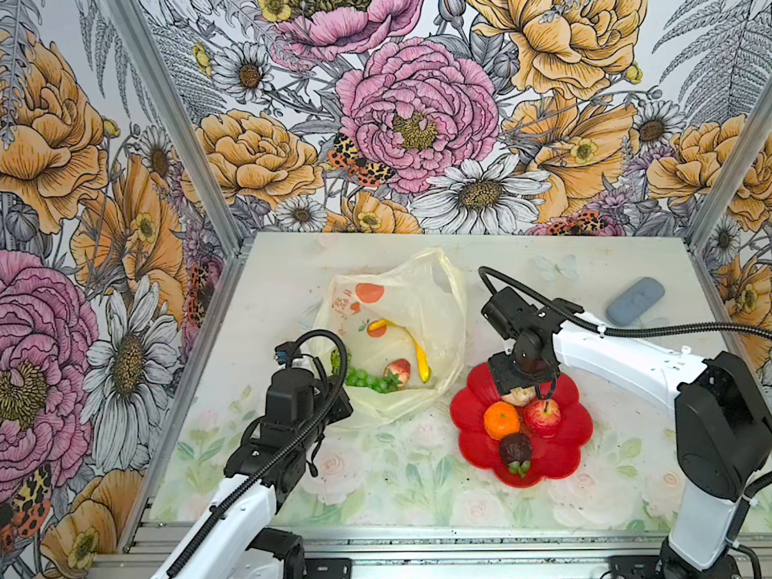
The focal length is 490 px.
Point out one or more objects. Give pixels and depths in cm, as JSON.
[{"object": "grey-blue oval case", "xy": [627, 307], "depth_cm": 106.9}]
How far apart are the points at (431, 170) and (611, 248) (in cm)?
49.9
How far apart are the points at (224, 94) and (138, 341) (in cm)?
50.9
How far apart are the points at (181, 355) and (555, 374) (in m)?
0.79
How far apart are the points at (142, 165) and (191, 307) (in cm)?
32.5
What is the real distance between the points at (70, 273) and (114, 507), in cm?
40.6
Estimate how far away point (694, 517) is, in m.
0.60
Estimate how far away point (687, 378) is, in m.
0.51
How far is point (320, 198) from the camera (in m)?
1.18
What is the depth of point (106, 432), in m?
0.81
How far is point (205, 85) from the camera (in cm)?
95.6
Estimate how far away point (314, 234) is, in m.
1.26
